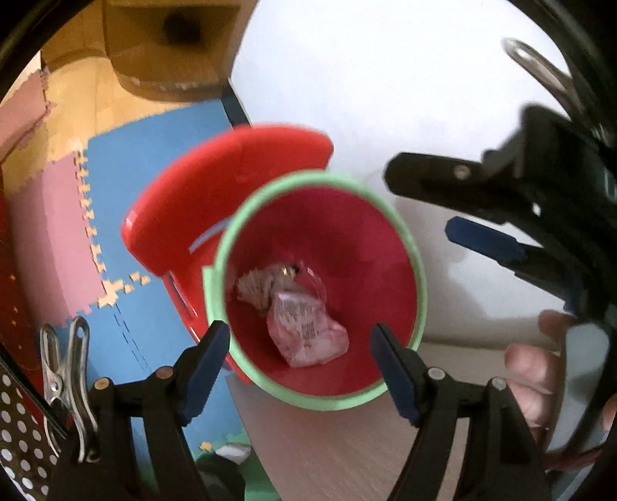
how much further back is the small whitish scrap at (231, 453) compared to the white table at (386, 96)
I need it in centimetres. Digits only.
33.1

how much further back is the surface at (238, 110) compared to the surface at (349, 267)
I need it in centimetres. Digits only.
24.9

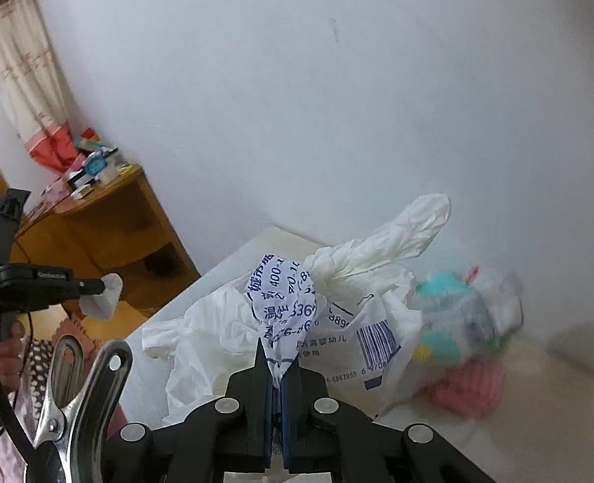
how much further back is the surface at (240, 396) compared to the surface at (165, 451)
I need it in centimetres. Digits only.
2.7

